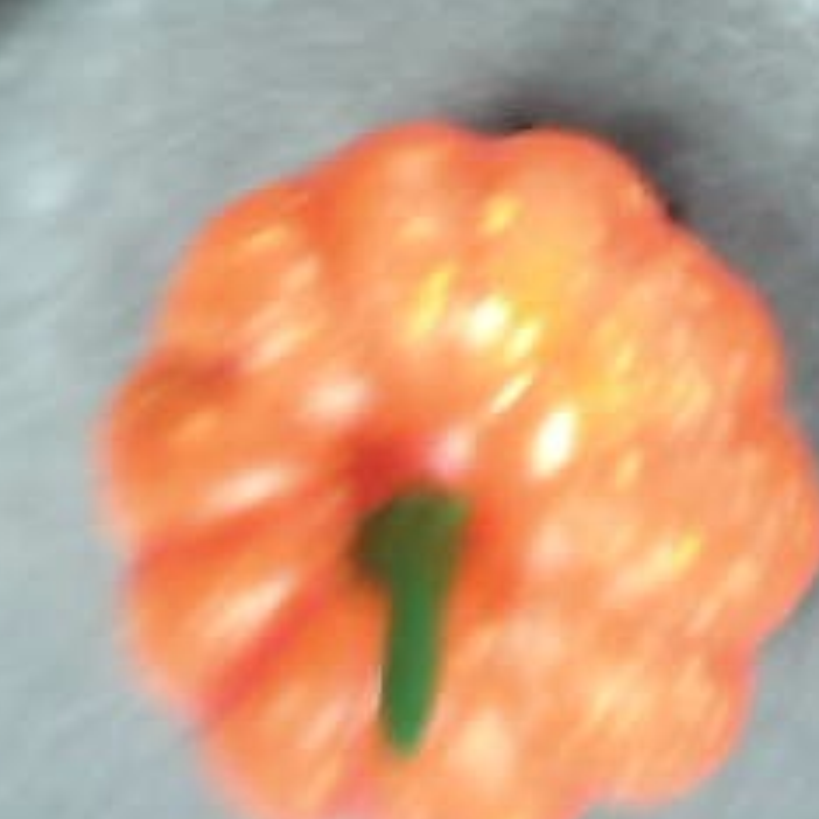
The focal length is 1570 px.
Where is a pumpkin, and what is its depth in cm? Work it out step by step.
Location: (467, 488)
Endpoints: (128, 639), (781, 351)
Apparent size = sqrt((781 - 128)^2 + (639 - 351)^2) = 714 px
Physical size: about 7.8 cm
Distance from the camera = focal length * physical size / apparent size = 1570 * 7.8 / 714 = 17.2 cm
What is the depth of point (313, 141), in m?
0.222
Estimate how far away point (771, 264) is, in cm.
21.4
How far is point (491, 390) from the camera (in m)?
0.166
